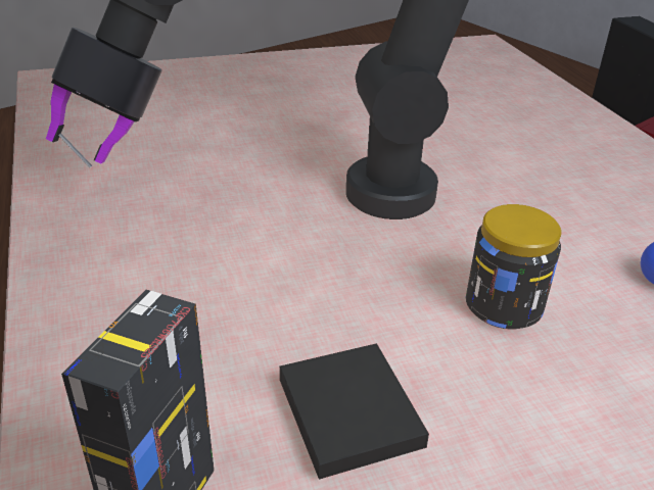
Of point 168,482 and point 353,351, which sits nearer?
point 168,482

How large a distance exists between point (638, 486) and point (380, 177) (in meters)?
0.475

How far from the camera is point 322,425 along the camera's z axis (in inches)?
23.51

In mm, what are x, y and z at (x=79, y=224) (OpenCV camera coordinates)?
(-305, -26, 874)

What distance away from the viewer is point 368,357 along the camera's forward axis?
66.5cm

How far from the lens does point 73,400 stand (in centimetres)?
43.4

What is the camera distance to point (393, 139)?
0.839m

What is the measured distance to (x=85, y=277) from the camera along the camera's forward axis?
2.586 ft

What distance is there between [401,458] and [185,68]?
92.7 centimetres

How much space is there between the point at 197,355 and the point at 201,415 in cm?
6.0

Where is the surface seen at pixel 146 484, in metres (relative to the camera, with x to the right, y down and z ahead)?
(-0.121, 0.161, 0.473)

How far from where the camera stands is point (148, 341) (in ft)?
1.459

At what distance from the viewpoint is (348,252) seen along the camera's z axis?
0.838 meters

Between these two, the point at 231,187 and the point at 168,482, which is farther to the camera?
the point at 231,187

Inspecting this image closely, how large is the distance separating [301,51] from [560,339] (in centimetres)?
88.2

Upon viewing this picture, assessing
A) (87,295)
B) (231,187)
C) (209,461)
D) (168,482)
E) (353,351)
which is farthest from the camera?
(231,187)

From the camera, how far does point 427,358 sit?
0.694 m
